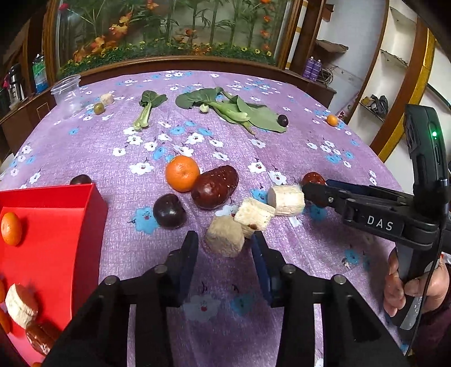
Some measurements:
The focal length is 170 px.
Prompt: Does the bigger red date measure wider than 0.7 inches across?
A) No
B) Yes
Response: B

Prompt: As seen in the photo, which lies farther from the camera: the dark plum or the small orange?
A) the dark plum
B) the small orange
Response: B

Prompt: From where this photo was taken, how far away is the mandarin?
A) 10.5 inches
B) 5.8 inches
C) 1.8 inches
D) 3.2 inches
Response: B

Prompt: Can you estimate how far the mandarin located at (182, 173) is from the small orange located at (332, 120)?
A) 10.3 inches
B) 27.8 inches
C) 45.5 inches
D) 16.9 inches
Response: D

